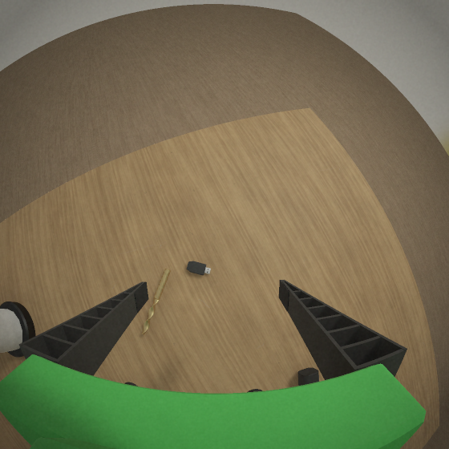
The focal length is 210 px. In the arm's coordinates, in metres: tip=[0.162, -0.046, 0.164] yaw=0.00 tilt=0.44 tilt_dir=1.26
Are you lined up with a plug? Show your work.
Plug: pixel (198, 268)
Going straight down, the gripper lands at: (204, 293)
Error right in the picture: about -0.008 m
Error up in the picture: about 0.032 m
Picture right, in the arm's axes = (cos(yaw), sin(yaw)) = (cos(0.00), sin(0.00)) = (1.000, 0.000)
Picture up, in the arm's axes = (-sin(yaw), cos(yaw)) = (0.000, 1.000)
Move = error right * picture right + error up * picture up = -0.008 * (1.000, 0.000) + 0.032 * (0.000, 1.000) = (-0.008, 0.032) m
Goal = tip + move = (0.162, -0.046) + (-0.008, 0.032) = (0.154, -0.014) m
Distance to move = sqrt((-0.008)^2 + 0.032^2) = 0.033 m
Lined up (within 0.02 m)? 0.033 >= 0.02, so no
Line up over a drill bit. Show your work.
Drill bit: pixel (156, 299)
Going straight down, the gripper lands at: (204, 293)
Error right in the picture: about -0.062 m
Error up in the picture: about -0.009 m
Picture right, in the arm's axes = (cos(yaw), sin(yaw)) = (cos(0.00), sin(0.00)) = (1.000, 0.000)
Picture up, in the arm's axes = (-sin(yaw), cos(yaw)) = (0.000, 1.000)
Move = error right * picture right + error up * picture up = -0.062 * (1.000, 0.000) + (-0.009) * (0.000, 1.000) = (-0.062, -0.009) m
Goal = tip + move = (0.162, -0.046) + (-0.062, -0.009) = (0.100, -0.055) m
Distance to move = sqrt((-0.062)^2 + (-0.009)^2) = 0.063 m
Already lined up (within 0.02 m)? 0.063 >= 0.02, so no
